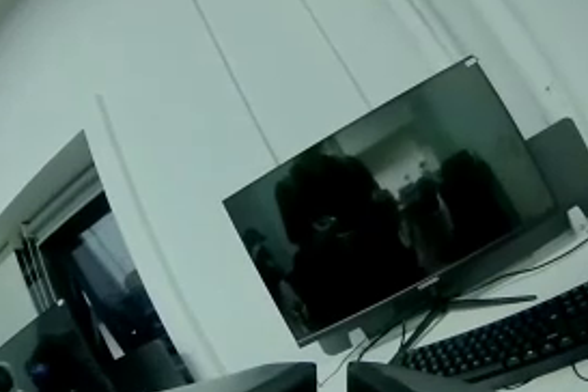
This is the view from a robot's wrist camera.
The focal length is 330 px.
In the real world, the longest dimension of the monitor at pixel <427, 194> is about 63.2 centimeters.
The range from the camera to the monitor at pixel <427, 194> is 64.2 centimeters.
